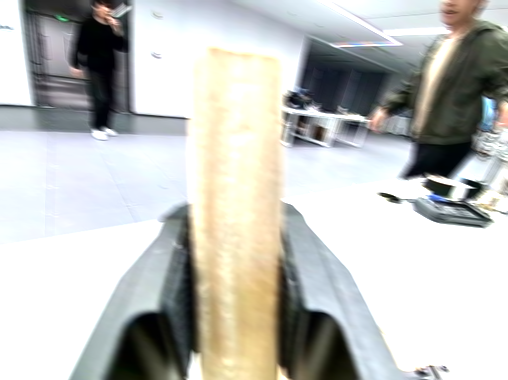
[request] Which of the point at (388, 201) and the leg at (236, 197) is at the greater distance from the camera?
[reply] point at (388, 201)
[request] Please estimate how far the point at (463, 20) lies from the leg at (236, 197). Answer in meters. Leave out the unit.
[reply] 1.682
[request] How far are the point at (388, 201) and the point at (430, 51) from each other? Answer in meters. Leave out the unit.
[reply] 1.056
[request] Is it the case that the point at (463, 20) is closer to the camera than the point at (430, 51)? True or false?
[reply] true
